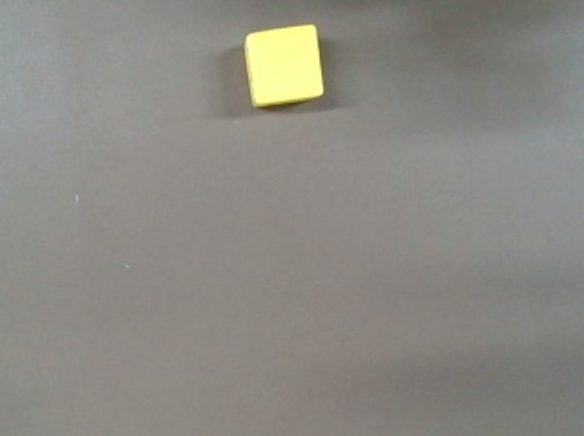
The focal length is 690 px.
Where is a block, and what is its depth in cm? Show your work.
Pixel: (284, 68)
Edge pixels: (279, 28), (289, 103)
Apparent size = sqrt((289 - 279)^2 + (103 - 28)^2) = 76 px
True size: about 5.2 cm
Distance = focal length * true size / apparent size = 690 * 5.2 / 76 = 47.2 cm
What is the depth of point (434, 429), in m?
0.592
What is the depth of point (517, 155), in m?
0.545
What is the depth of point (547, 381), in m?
0.583
